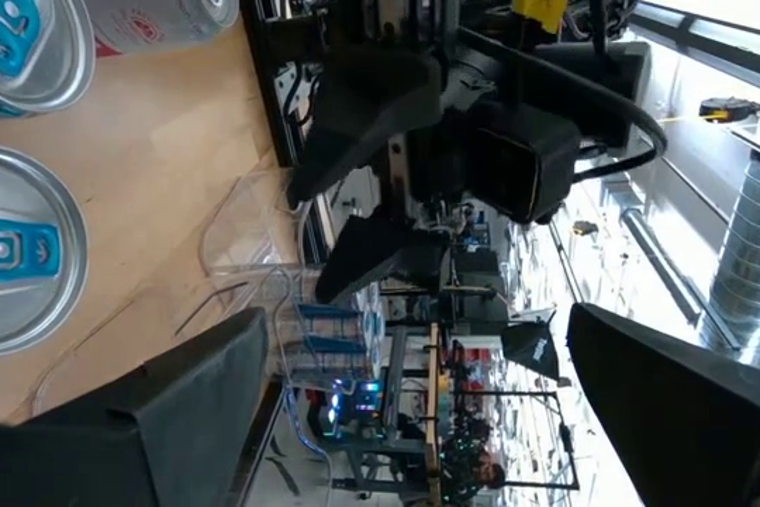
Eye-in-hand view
What's the distance from the claw tips to the soda can at (138, 26), in mm? Answer in JSON.
Answer: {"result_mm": 252}
